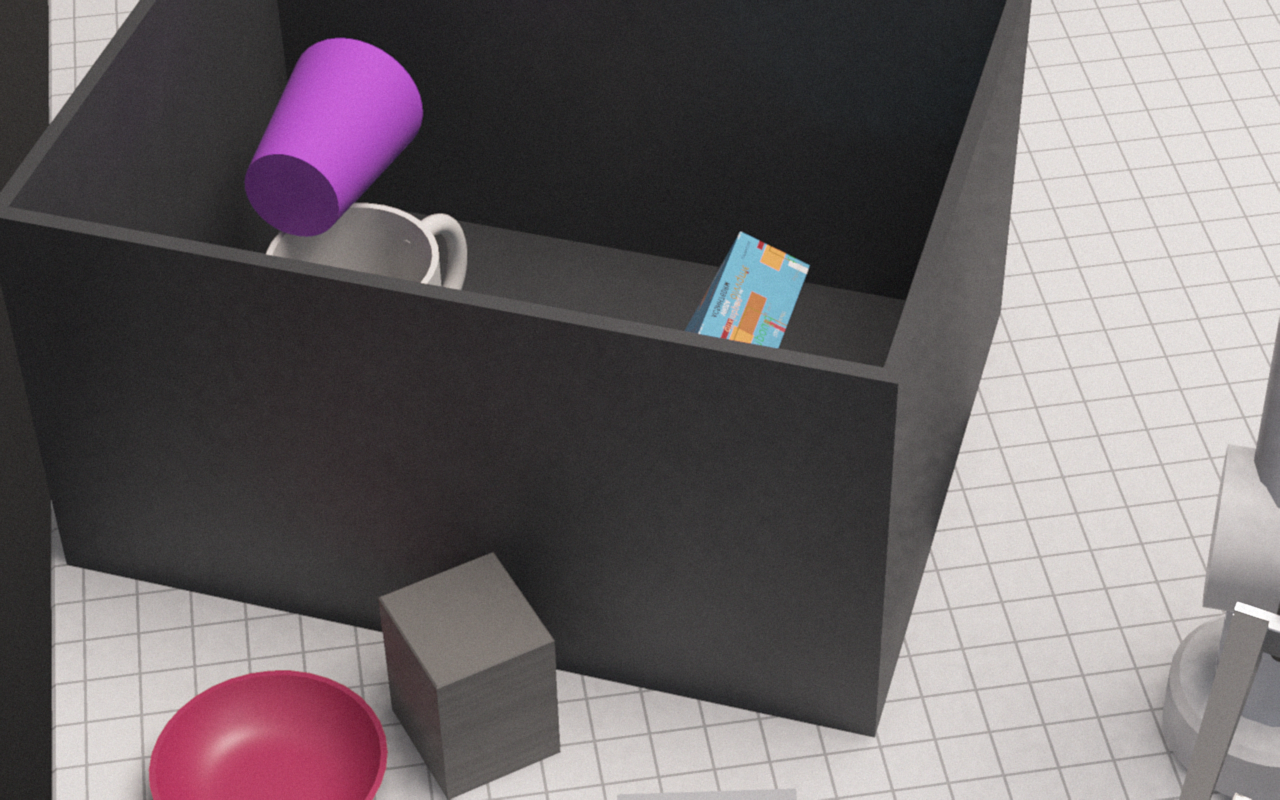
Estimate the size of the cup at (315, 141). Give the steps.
Real size: about 10.3 cm
Edge pixels: (254, 208), (392, 59)
Size in the image = sqrt((392 - 254)^2 + (208 - 59)^2) = 203 px
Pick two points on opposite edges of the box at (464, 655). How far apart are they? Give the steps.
Real size: about 9.6 cm
Edge pixels: (431, 577), (514, 771)
Size in the image = sqrt((514 - 431)^2 + (771 - 577)^2) = 211 px
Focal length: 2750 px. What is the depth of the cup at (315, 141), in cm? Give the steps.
Depth = focal length * real size / size in the image = 2750 * 10.3 / 203 = 139.5 cm
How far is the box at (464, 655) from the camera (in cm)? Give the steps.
Depth = focal length * real size / size in the image = 2750 * 9.6 / 211 = 125.1 cm
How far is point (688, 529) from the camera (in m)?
1.185
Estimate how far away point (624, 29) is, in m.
1.386
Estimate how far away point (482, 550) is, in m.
1.233
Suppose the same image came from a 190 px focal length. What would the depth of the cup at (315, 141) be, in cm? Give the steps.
Depth = focal length * real size / size in the image = 190 * 10.3 / 203 = 9.6 cm
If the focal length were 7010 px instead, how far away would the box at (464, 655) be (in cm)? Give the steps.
Depth = focal length * real size / size in the image = 7010 * 9.6 / 211 = 318.9 cm
